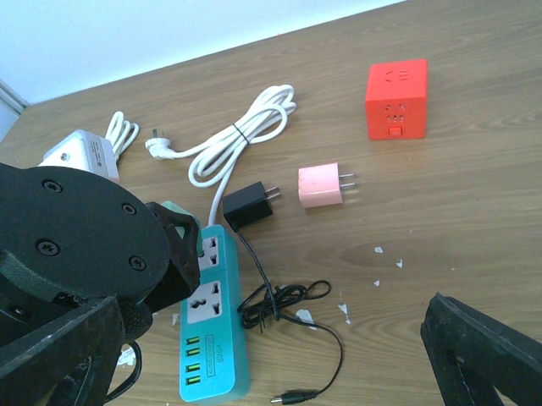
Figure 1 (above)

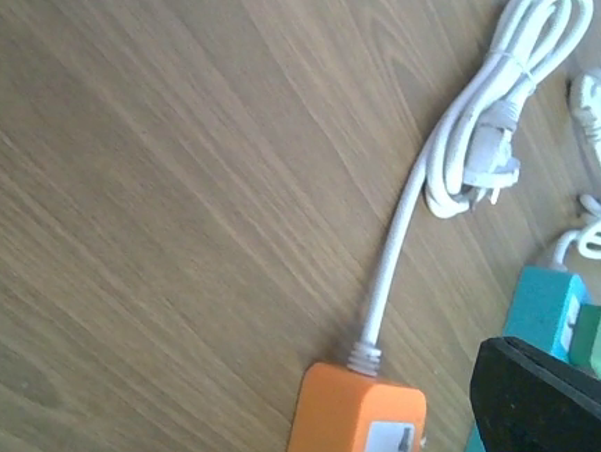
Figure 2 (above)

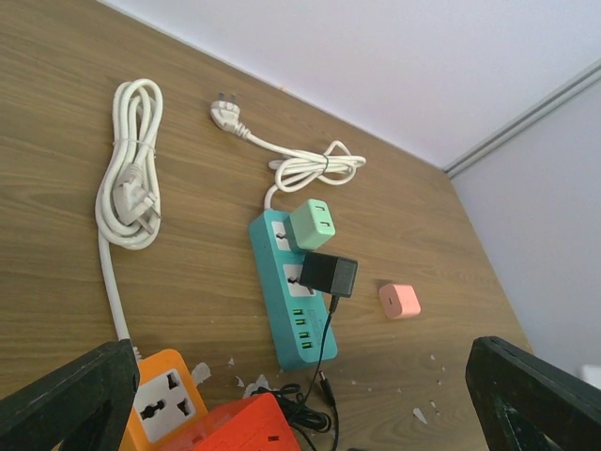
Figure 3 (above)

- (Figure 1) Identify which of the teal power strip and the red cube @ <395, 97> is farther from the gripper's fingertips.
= red cube
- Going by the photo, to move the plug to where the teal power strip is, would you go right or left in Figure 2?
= right
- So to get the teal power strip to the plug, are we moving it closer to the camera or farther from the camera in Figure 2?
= closer
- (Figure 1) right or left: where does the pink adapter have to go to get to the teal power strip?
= left
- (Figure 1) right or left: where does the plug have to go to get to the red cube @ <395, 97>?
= right
